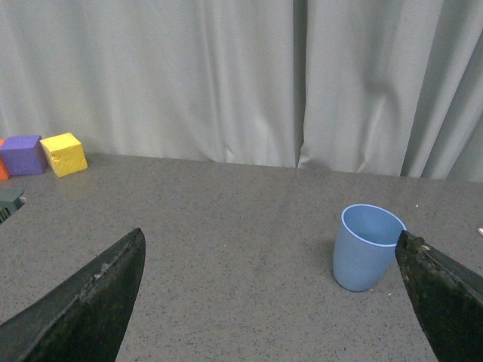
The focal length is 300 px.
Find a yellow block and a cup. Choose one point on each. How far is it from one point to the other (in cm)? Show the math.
Yellow block: at (64, 154), depth: about 60.2 cm
Cup: at (367, 246), depth: about 33.9 cm
Gap in the image plane: about 51.5 cm
Depth gap = 60.2 - 33.9 = 26.3 cm
Distance = sqrt(gap in the image plane^2 + depth gap^2) = sqrt(51.5^2 + 26.3^2) = 57.8 cm
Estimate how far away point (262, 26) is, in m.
0.530
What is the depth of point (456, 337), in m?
0.074
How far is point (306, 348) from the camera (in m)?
0.341
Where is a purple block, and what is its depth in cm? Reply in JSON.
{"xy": [24, 154], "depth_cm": 59.2}
